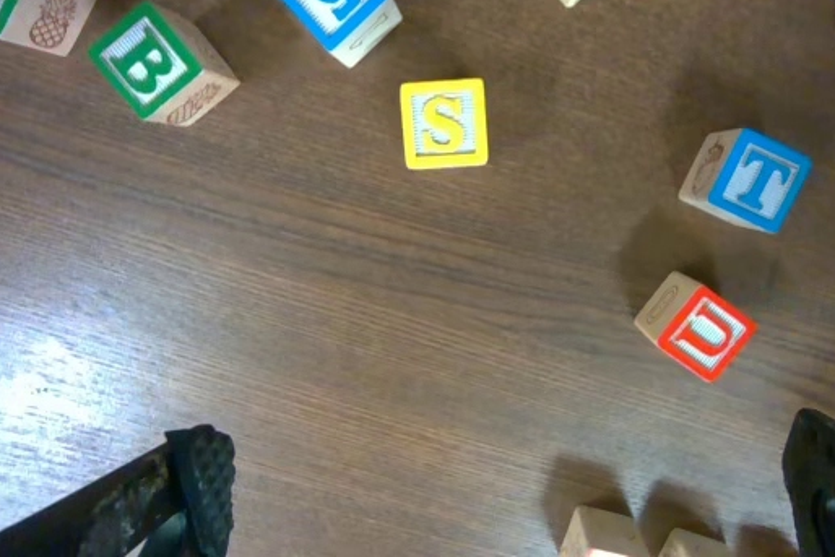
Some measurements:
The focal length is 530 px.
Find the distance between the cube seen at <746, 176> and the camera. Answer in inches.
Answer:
7.7 inches
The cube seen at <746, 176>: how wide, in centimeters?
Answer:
3.9 centimeters
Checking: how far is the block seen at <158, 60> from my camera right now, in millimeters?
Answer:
185 millimeters
